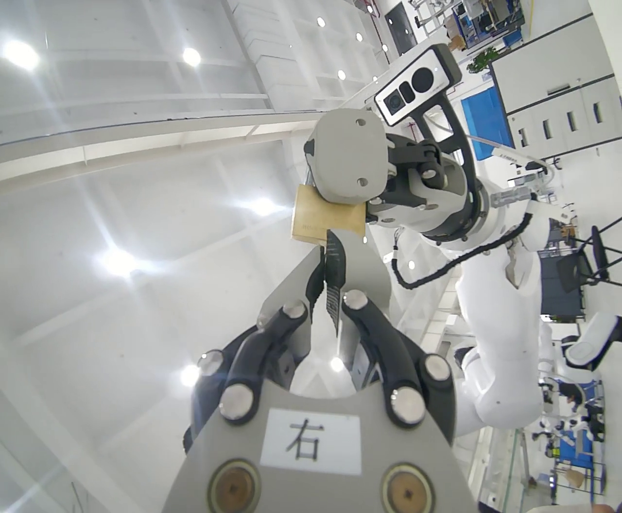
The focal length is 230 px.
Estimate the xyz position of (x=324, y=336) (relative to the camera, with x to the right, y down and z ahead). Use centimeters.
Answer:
(24.5, 143.5, 340.9)

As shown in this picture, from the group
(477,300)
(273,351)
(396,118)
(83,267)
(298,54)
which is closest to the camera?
(273,351)

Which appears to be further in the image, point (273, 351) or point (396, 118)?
point (396, 118)

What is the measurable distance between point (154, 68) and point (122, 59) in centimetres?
36.2

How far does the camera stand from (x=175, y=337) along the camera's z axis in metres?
2.234

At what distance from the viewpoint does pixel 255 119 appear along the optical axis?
2748 millimetres

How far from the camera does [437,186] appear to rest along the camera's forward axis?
171 mm

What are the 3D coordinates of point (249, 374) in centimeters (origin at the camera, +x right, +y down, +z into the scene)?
(-1.8, 4.2, 7.1)

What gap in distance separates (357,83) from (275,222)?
4.015 meters

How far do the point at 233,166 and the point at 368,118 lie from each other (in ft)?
10.572

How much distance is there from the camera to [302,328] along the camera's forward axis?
0.097 meters

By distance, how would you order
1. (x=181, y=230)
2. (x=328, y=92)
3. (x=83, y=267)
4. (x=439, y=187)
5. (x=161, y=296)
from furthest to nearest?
1. (x=328, y=92)
2. (x=181, y=230)
3. (x=161, y=296)
4. (x=83, y=267)
5. (x=439, y=187)

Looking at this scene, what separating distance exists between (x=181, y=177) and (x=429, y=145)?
2.948 meters

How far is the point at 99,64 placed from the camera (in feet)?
7.376

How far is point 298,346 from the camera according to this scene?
0.326 ft

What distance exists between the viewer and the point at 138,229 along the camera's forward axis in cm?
222.7

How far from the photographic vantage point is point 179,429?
6.795ft

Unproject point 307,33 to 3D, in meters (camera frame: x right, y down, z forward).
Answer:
(-0.008, -3.952, 4.316)

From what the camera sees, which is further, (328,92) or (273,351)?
(328,92)

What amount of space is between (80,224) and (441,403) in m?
2.756

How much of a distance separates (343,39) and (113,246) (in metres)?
5.954

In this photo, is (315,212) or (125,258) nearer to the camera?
(315,212)

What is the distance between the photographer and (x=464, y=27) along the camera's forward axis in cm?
413.1
